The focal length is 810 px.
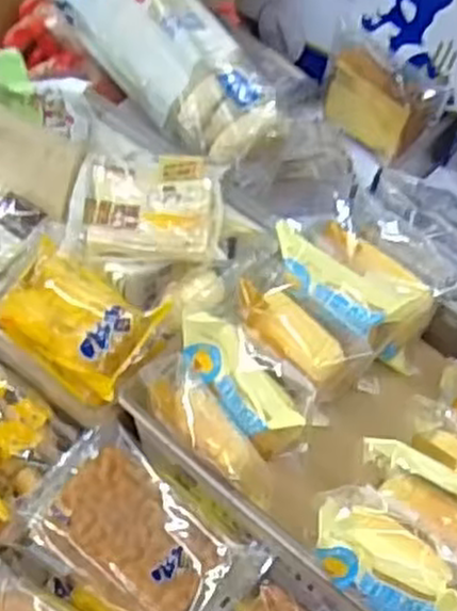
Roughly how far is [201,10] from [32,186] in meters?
0.23

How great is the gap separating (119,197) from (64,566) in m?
0.30

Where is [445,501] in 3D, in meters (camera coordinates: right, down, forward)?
(0.144, 0.130, 0.522)

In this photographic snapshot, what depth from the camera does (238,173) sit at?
744 millimetres

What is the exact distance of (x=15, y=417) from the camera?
621mm

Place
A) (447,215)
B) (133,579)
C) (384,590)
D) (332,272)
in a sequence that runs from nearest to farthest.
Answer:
1. (384,590)
2. (133,579)
3. (332,272)
4. (447,215)

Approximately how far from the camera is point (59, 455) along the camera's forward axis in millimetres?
610

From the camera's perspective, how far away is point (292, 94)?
87.4 cm

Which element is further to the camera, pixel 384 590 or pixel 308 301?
pixel 308 301

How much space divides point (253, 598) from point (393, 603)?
126 mm

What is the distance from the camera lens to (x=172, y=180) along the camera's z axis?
712 mm

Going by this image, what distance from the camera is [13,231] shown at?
0.73m

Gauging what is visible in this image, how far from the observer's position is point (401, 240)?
663 mm

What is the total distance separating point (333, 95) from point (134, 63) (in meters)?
0.22

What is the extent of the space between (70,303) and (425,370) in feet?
0.99

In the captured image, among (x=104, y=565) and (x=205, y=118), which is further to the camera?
(x=205, y=118)

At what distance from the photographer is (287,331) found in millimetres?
594

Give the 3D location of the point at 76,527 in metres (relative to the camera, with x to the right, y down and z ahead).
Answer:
(-0.109, 0.159, 0.563)

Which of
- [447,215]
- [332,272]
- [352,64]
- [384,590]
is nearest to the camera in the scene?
[384,590]

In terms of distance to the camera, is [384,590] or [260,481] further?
[260,481]

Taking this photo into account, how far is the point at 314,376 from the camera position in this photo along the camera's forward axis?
23.35 inches

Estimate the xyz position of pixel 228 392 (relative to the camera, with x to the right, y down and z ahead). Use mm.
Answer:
(0, 62, 567)

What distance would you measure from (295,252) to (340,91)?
0.998ft
